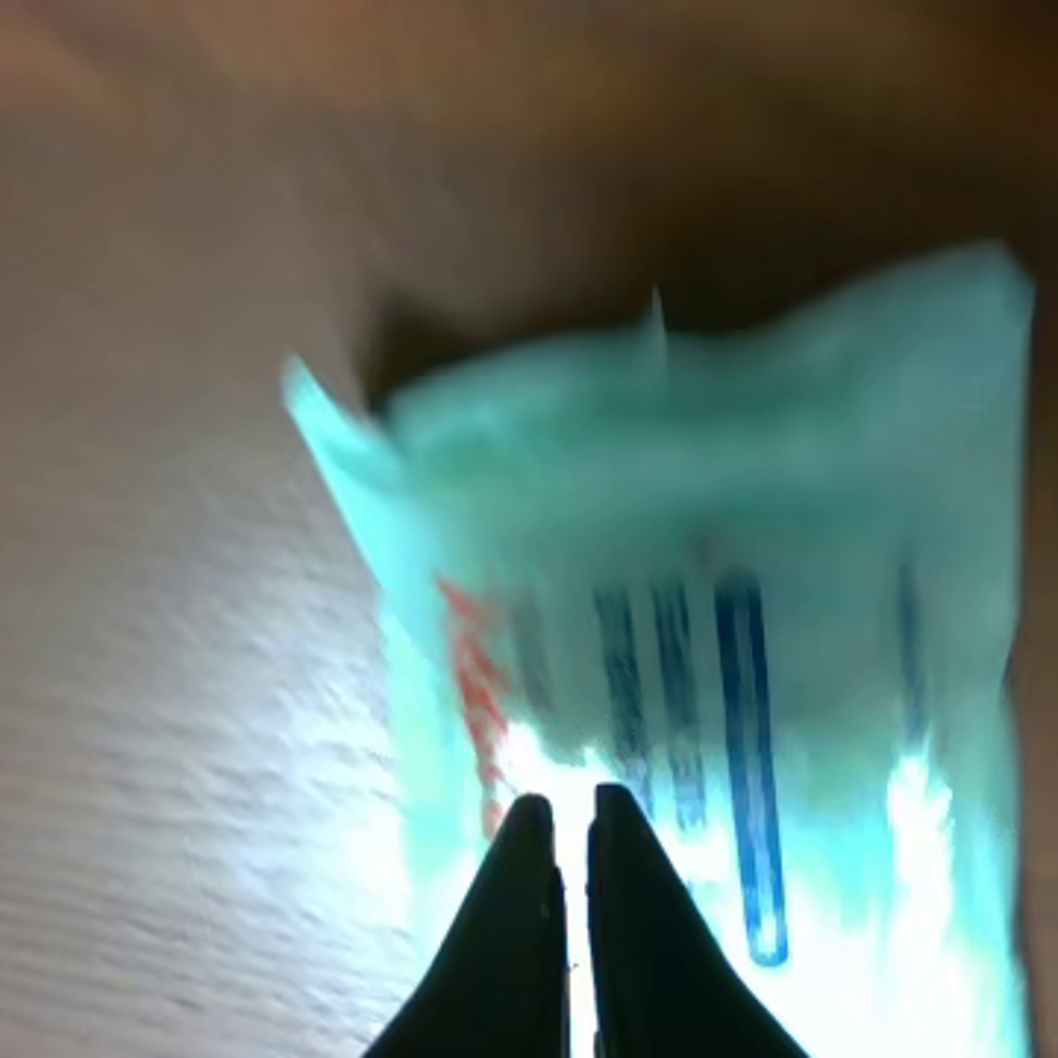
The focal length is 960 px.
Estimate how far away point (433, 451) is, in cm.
10.6
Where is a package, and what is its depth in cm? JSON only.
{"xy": [686, 527], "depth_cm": 9.9}
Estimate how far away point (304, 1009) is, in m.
0.142
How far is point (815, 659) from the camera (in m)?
0.102
